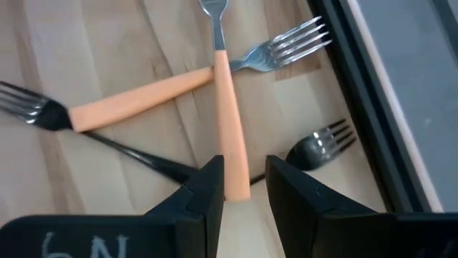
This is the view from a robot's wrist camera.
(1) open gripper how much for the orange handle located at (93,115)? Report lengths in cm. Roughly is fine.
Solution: 2cm
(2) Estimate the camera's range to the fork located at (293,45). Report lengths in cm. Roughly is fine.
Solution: 19cm
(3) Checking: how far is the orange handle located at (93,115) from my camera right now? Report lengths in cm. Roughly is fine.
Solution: 17cm
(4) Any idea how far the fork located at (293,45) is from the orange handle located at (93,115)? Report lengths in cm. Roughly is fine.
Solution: 17cm
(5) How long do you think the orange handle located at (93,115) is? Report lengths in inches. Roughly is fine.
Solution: 4in
